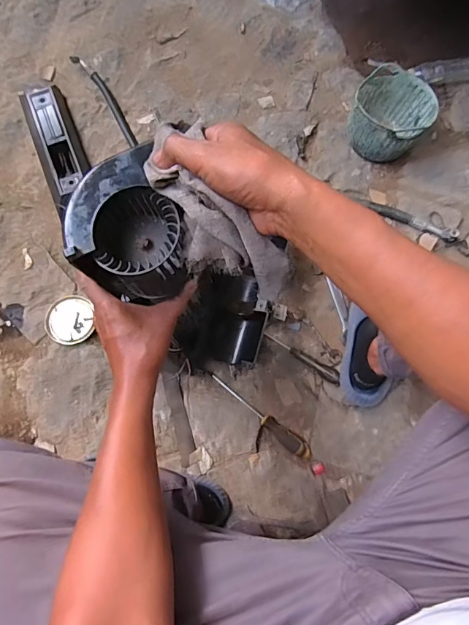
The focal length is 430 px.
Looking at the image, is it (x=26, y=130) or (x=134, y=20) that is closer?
(x=26, y=130)

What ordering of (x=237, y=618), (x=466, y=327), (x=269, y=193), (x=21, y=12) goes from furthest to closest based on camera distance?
1. (x=21, y=12)
2. (x=237, y=618)
3. (x=269, y=193)
4. (x=466, y=327)

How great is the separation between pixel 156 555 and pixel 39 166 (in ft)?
3.130

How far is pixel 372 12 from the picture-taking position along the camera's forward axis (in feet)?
3.904

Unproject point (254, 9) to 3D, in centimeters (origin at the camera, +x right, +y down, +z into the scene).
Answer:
(5.6, -84.3, 120.4)

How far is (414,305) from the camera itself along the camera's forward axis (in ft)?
1.012

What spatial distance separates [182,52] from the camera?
3.787 ft

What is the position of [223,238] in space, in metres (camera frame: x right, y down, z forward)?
(-0.010, -0.064, 0.372)

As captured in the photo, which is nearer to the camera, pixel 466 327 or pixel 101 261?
pixel 466 327

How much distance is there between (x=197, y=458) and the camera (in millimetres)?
838

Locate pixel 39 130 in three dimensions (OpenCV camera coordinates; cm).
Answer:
(-44.6, -41.8, 99.3)

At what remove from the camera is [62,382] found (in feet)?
2.845

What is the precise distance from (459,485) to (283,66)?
3.601ft

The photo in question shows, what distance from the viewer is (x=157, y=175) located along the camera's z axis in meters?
0.369

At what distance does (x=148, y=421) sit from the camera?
436mm

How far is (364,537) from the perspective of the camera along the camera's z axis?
1.457ft

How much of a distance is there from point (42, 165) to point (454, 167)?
3.260ft

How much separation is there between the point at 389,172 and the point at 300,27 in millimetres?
494

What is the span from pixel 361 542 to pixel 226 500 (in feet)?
1.302

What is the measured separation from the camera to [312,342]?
931mm

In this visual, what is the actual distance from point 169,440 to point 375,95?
0.934m

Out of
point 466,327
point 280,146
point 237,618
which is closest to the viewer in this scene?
point 466,327

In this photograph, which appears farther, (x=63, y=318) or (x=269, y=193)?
(x=63, y=318)
